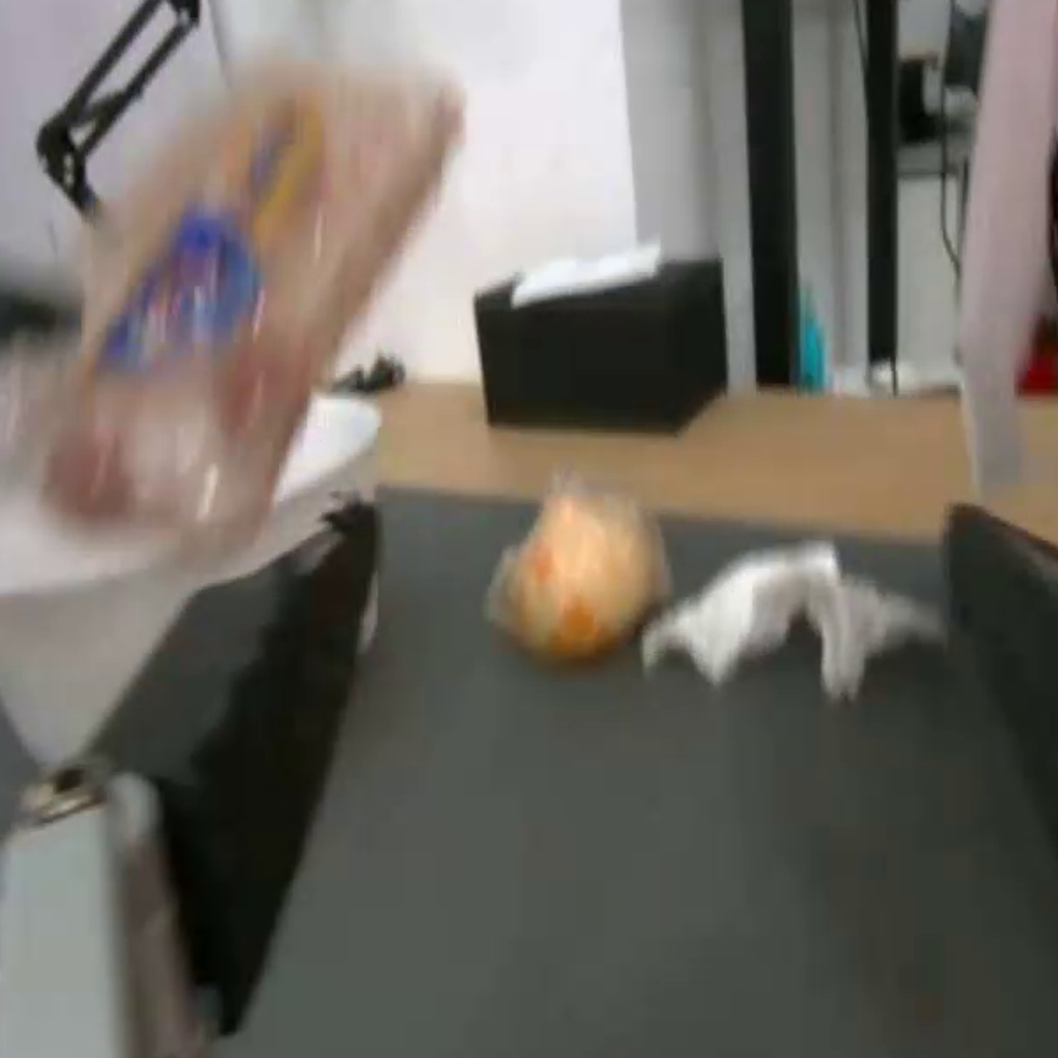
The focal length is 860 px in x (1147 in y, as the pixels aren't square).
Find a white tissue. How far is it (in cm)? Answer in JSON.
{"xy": [560, 278], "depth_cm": 77.1}
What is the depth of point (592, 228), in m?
0.851
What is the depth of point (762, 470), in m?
0.646
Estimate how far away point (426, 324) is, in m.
0.989
